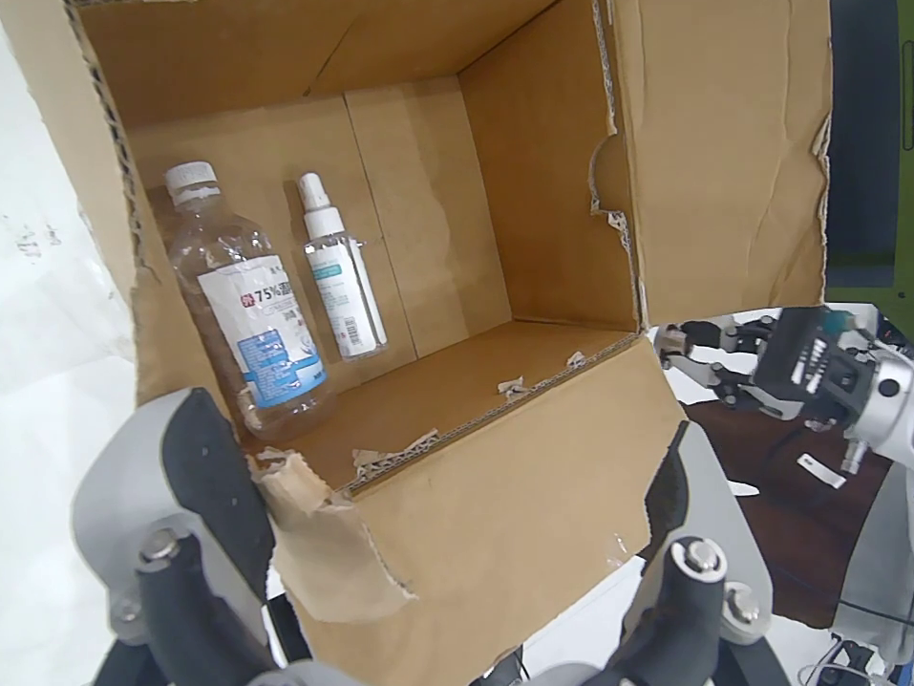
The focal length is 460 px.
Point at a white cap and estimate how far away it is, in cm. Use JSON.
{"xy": [324, 222], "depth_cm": 32.4}
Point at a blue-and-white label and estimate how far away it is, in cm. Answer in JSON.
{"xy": [252, 299], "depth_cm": 27.9}
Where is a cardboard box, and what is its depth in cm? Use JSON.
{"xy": [558, 156], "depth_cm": 33.8}
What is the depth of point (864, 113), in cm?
96.9
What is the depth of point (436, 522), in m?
0.250
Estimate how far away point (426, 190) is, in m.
0.390
